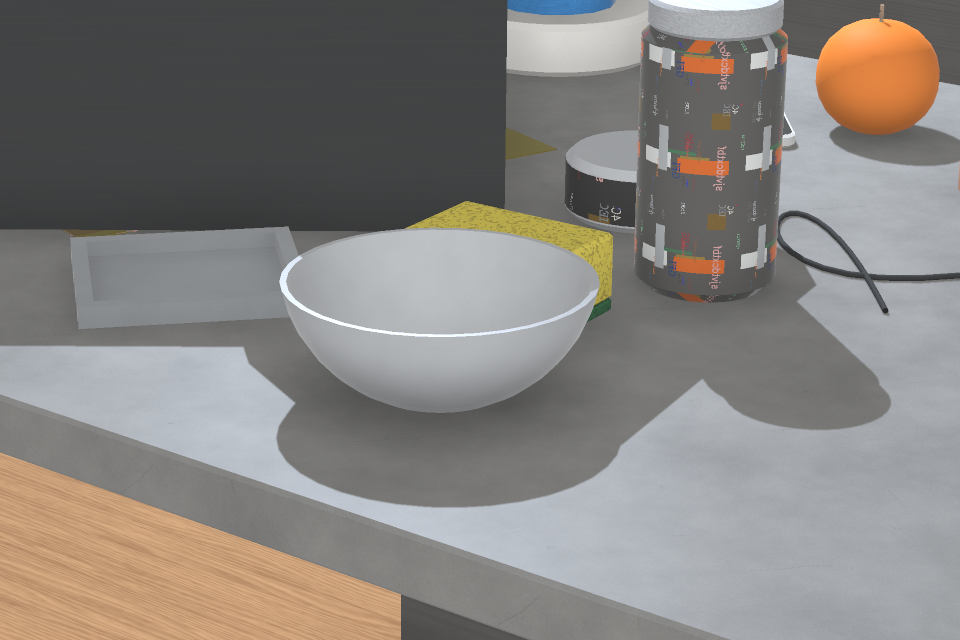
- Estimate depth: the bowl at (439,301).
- 119 cm
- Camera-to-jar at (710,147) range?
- 122 cm
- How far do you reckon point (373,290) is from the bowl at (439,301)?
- 3 cm
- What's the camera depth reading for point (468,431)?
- 110 cm
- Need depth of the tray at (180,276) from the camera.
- 127 cm
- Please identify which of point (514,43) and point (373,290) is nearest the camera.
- point (373,290)
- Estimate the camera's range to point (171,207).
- 134 cm
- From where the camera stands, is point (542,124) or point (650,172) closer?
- point (650,172)
